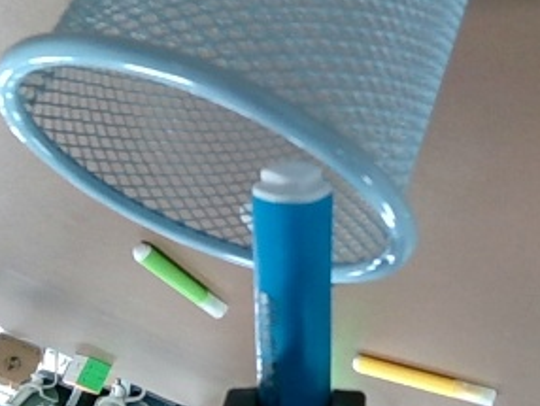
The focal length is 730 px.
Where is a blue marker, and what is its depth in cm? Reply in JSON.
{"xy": [291, 199], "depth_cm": 13.2}
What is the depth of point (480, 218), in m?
0.348
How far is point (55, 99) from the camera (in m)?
0.162
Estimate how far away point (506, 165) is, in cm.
29.7
